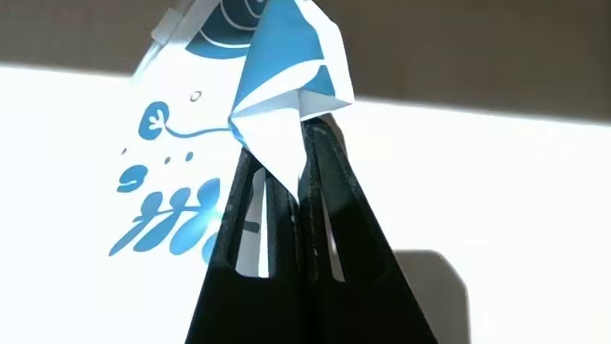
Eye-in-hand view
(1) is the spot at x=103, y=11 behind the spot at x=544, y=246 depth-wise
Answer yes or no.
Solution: Yes.
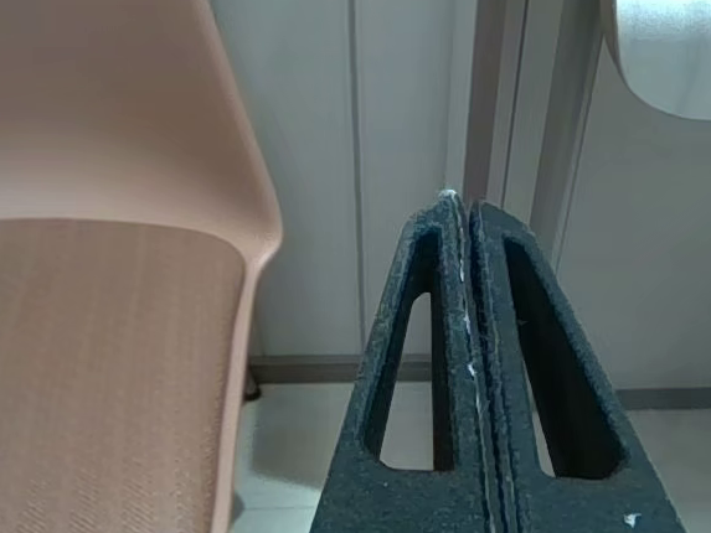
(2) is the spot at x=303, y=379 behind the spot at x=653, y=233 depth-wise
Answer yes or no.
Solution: Yes.
